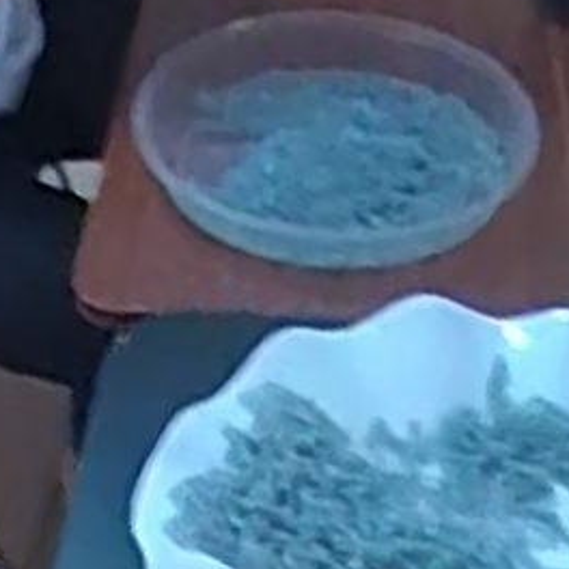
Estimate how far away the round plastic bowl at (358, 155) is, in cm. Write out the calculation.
Endpoints: (132, 139), (540, 139)
Actual span: about 24.7 cm
Apparent span = 540 - 132 = 408 px
Focal length: about 1570 px
Depth = focal length * actual span / apparent span = 1570 * 24.7 / 408 = 95.0 cm
